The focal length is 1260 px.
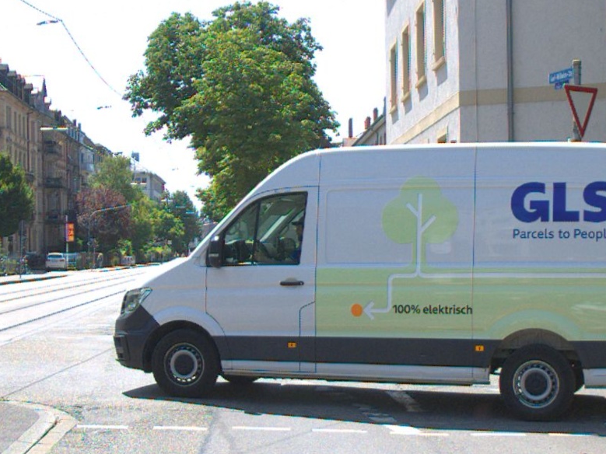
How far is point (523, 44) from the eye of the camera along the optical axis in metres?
23.2

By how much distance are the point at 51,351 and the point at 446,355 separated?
8.47m

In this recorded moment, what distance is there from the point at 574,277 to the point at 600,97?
1152 cm

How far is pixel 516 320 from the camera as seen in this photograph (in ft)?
39.5

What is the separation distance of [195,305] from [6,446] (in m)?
3.68

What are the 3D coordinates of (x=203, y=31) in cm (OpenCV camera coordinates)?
(-502, -935, 6304)

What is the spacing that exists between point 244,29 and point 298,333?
41.6 metres

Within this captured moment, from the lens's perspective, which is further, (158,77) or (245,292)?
(158,77)

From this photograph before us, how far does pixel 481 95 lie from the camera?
23.4 metres

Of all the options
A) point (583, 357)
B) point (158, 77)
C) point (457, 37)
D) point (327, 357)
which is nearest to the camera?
point (583, 357)

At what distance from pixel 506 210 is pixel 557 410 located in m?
1.87

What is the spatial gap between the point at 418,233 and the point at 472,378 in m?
1.44

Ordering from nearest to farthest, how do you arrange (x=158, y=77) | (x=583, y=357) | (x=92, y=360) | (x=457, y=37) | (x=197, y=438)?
(x=197, y=438), (x=583, y=357), (x=92, y=360), (x=457, y=37), (x=158, y=77)

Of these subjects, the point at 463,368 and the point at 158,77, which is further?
the point at 158,77

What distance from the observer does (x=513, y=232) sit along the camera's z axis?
39.7 ft

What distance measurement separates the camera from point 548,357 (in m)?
11.9

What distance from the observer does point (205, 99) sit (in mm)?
53041

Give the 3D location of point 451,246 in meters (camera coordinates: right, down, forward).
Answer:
(1.45, 0.18, 12.30)

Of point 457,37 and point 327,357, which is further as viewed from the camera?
point 457,37

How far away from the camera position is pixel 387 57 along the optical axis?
35.2 m

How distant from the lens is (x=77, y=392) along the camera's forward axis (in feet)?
43.7

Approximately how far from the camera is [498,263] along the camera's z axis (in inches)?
478

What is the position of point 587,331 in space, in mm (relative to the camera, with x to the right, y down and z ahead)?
(2648, 931, 11794)
